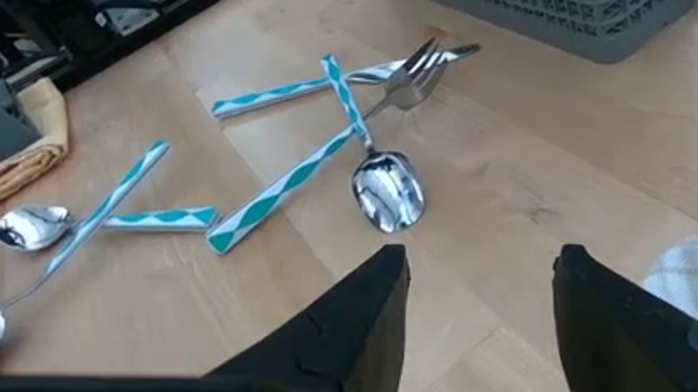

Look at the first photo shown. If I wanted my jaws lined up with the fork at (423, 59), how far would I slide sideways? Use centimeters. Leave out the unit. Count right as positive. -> -1.5
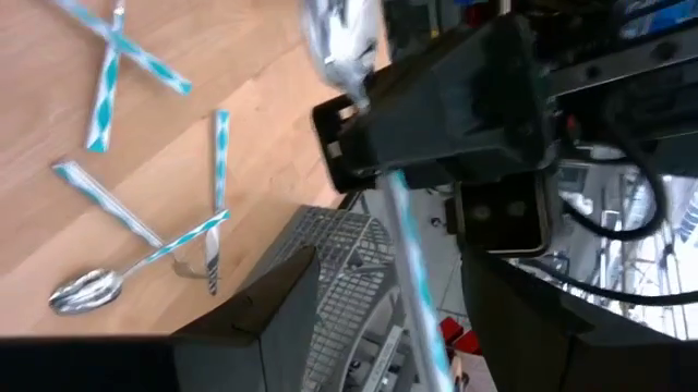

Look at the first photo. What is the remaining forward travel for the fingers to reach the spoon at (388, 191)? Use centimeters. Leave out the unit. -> 18.9
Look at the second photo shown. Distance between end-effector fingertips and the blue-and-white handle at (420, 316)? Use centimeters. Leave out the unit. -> 2.7
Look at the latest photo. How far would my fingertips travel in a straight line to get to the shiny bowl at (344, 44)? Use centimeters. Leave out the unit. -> 6.9
